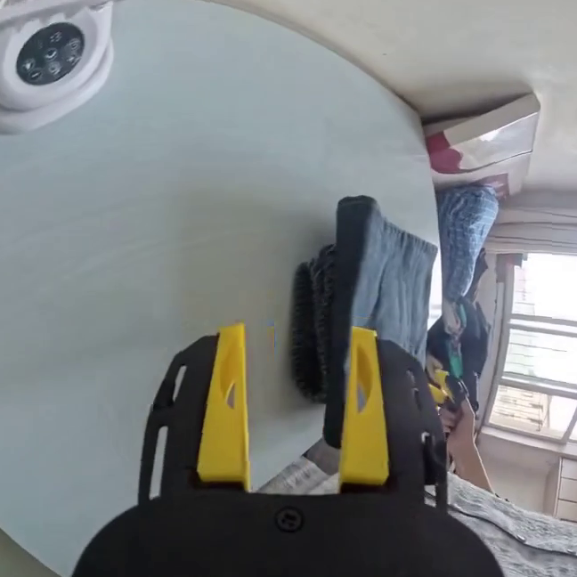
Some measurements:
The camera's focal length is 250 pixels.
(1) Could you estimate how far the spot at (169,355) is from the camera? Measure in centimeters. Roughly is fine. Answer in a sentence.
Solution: In camera coordinates, the spot at (169,355) has a depth of 14 cm.
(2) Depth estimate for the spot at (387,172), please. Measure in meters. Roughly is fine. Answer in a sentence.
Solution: The distance from the camera to the spot at (387,172) is 0.35 m.
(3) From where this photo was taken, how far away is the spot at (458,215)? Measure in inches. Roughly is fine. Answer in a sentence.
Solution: In this image, the depth of the spot at (458,215) is roughly 38 in.
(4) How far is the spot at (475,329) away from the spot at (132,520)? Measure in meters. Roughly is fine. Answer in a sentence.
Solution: As the crow flies, the spot at (475,329) to the spot at (132,520) is 1.22 m.
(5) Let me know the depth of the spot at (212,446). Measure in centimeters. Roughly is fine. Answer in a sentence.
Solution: The distance between the lens and the spot at (212,446) is 6 cm.
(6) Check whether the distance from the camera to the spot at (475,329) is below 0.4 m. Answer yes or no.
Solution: No.
